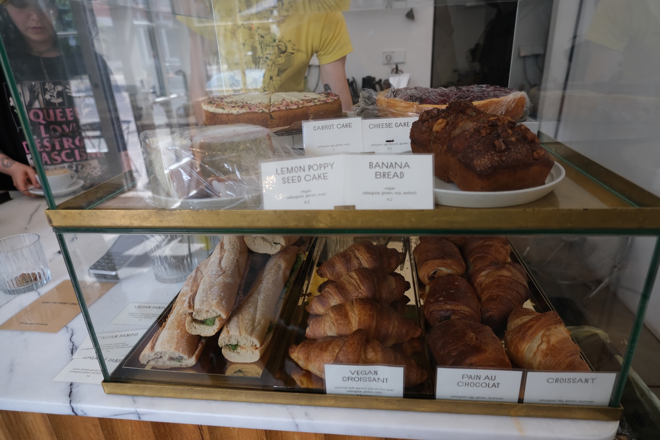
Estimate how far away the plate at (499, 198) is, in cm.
49.4
